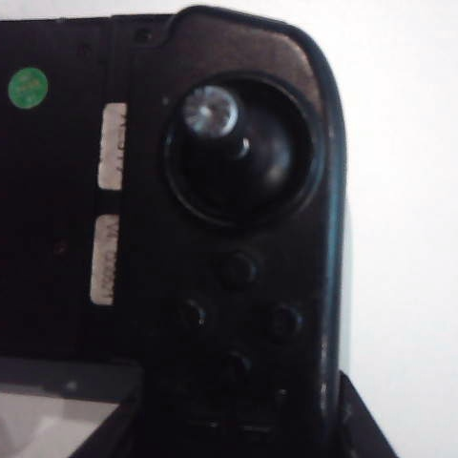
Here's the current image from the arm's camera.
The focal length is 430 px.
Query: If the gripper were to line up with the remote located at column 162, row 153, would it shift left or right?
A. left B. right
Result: A.
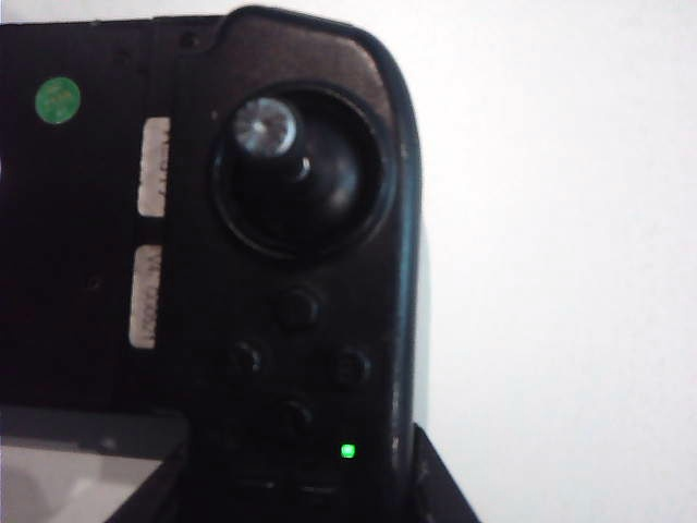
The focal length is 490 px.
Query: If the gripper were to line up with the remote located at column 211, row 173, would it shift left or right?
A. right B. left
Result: B.
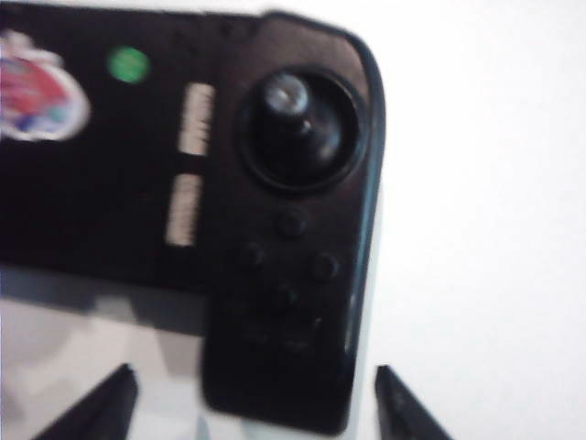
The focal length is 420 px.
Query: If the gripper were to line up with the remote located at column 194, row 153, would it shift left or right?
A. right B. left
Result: B.
